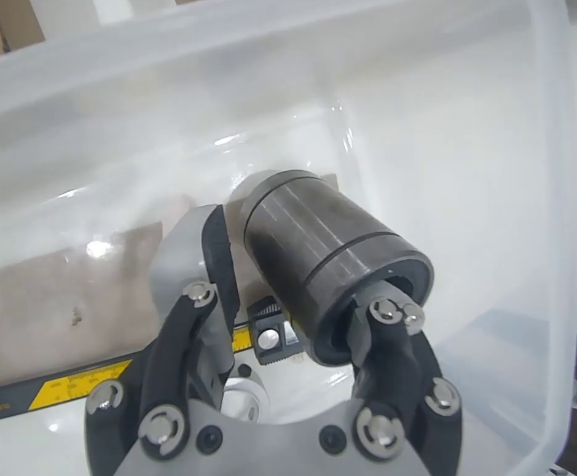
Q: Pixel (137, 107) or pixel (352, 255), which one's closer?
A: pixel (352, 255)
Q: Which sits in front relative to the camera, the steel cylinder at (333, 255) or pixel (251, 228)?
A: steel cylinder at (333, 255)
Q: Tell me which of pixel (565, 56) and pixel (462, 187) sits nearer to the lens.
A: pixel (565, 56)
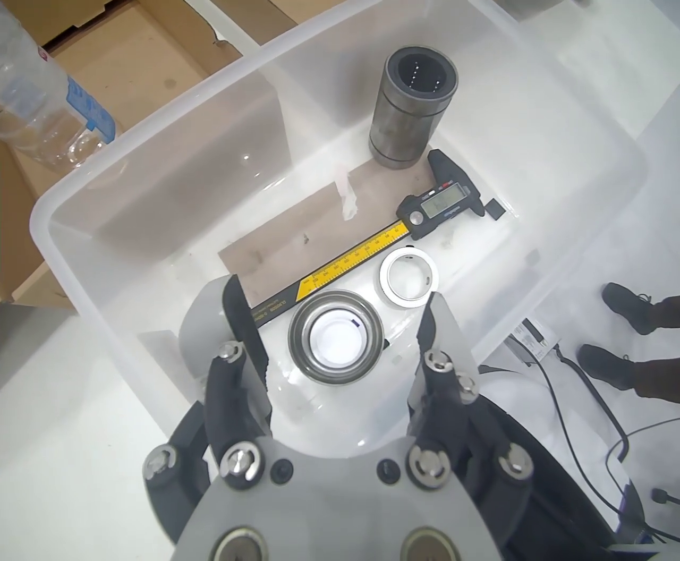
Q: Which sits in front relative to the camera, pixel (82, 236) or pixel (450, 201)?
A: pixel (82, 236)
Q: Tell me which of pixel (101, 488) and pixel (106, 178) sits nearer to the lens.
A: pixel (106, 178)
